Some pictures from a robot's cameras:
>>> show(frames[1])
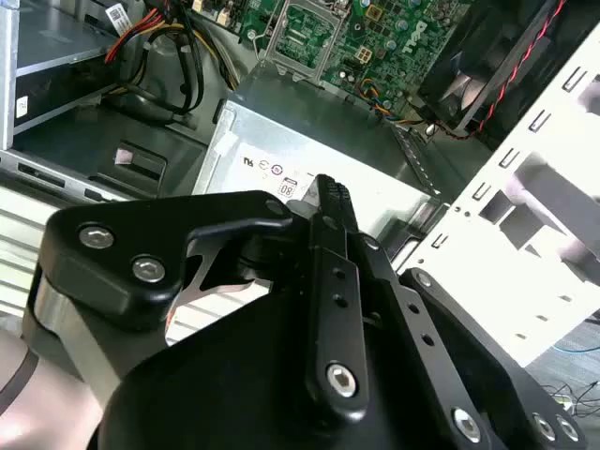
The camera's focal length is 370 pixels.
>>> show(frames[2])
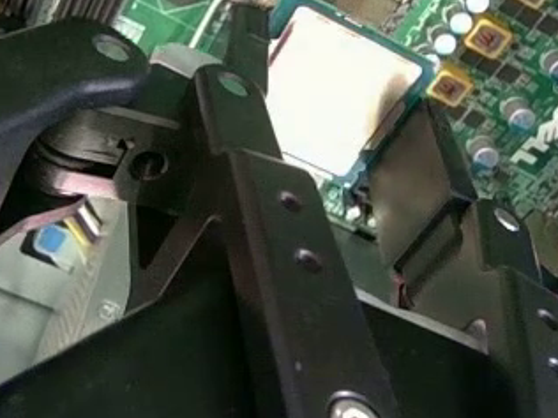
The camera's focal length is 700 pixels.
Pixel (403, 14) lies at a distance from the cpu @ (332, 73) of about 0.060 metres.
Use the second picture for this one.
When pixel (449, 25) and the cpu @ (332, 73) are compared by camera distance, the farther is pixel (449, 25).
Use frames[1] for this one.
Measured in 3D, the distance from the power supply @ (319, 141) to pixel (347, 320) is 0.150 metres.
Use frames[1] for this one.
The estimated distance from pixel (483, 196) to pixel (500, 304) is 0.340 metres.
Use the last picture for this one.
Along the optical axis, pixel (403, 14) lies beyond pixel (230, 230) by 0.109 metres.
